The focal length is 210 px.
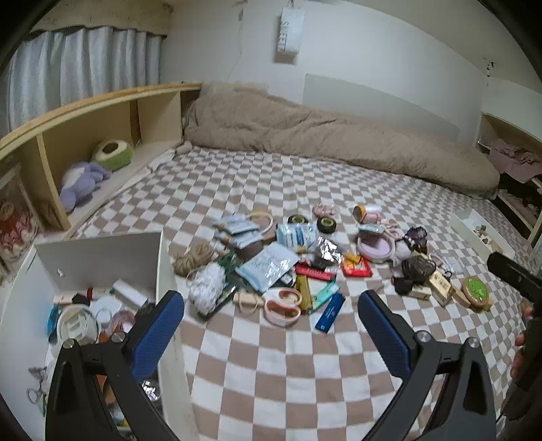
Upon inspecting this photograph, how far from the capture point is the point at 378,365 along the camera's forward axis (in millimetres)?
232

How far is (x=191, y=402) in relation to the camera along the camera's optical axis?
177mm

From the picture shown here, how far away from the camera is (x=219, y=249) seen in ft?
1.328

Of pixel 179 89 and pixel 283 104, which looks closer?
pixel 179 89

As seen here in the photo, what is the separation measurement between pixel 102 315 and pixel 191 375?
0.154m

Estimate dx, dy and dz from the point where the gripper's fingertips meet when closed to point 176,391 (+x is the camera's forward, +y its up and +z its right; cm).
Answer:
(0.7, -11.3, -8.5)

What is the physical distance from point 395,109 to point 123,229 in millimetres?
1431

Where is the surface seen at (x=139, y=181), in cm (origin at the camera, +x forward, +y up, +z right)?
(56.7, 16.7, -41.9)

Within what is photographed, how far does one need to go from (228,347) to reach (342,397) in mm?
173

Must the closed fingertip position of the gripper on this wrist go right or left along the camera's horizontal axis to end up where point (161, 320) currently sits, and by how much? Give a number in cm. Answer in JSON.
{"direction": "left", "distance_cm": 4.9}

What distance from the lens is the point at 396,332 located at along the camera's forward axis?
0.068 m

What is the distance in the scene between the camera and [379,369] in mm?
227

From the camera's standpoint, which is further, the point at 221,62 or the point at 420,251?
the point at 221,62

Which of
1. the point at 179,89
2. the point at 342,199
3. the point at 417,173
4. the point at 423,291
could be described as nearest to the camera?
the point at 423,291

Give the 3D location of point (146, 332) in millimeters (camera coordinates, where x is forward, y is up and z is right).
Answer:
(68, -41, -51)

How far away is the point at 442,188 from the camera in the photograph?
2.657 feet

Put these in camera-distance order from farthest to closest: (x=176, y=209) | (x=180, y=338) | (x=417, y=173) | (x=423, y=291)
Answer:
(x=417, y=173) → (x=176, y=209) → (x=423, y=291) → (x=180, y=338)

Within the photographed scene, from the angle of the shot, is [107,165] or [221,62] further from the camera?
[221,62]

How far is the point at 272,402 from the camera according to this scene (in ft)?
0.640

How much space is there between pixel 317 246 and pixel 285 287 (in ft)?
0.408

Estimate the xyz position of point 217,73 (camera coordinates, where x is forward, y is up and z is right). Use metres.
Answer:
(0.918, 0.918, -0.299)

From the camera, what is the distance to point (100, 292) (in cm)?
25.7

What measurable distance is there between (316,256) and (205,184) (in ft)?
1.317

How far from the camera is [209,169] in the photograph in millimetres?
683

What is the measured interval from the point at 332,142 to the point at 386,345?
0.944 meters

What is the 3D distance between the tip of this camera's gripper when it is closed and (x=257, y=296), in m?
0.206

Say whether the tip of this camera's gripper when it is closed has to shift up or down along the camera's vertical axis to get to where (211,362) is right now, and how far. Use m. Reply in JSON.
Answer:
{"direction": "down", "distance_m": 0.137}
